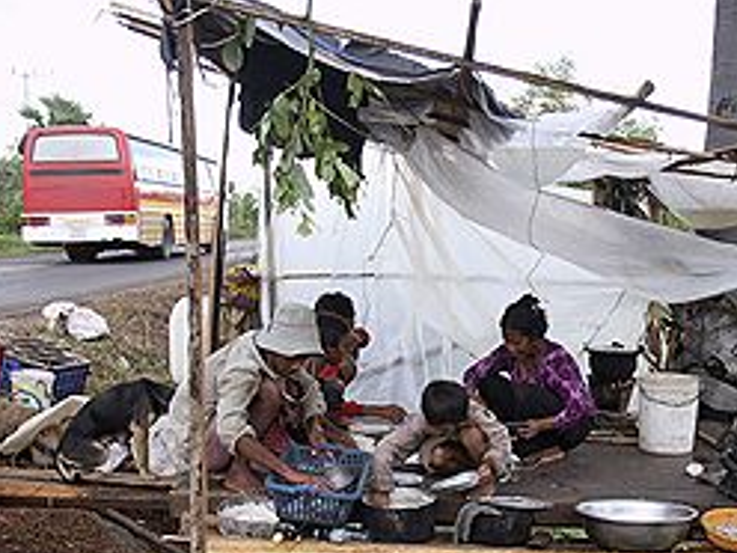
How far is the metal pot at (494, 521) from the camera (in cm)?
426.6
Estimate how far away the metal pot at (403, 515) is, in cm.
423.0
